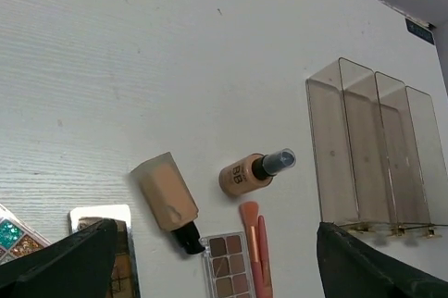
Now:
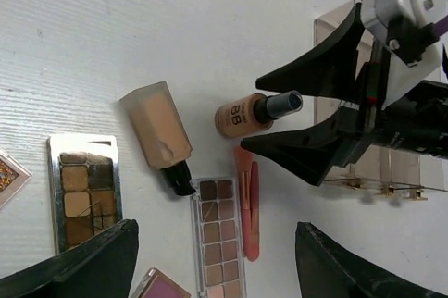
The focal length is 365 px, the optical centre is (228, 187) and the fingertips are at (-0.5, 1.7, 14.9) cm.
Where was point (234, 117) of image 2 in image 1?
[236, 176]
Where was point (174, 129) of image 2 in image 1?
[180, 193]
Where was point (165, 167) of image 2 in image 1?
[175, 229]
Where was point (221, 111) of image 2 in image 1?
[224, 173]
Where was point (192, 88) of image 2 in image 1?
[195, 156]
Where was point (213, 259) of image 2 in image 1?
out of view
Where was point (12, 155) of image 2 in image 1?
[38, 230]
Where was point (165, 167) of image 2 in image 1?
[175, 228]
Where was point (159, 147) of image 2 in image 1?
[167, 211]
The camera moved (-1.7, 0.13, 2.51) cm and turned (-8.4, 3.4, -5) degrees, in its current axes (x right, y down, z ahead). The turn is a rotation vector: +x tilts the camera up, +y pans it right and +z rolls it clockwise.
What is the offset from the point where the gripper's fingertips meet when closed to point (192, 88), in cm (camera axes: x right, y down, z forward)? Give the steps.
In image 1: (195, 156)
Lens distortion: small, but the point shifts too little to triangulate reliably
Depth by eye ≈ 36.0 cm
Right of the camera = (x - centre x) * depth / focal length = (192 - 228) * 36.0 / 365 = -3.6 cm
Down from the camera = (y - centre y) * depth / focal length = (88 - 187) * 36.0 / 365 = -9.8 cm
Offset = (right, down, depth) - fingertips = (-3.6, -9.8, 36.0) - (-0.5, 1.7, 14.9) = (-3.1, -11.5, 21.1) cm
Is that point where the fingertips would close? no
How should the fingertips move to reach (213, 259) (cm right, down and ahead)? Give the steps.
In image 1: out of view, so can't triangulate
Depth by eye ≈ 36.0 cm
Right of the camera = (x - centre x) * depth / focal length = (213 - 228) * 36.0 / 365 = -1.5 cm
Down from the camera = (y - centre y) * depth / focal length = (259 - 187) * 36.0 / 365 = 7.1 cm
Offset = (right, down, depth) - fingertips = (-1.5, 7.1, 36.0) - (-0.5, 1.7, 14.9) = (-1.0, 5.4, 21.1) cm
Is that point where the fingertips would close? no
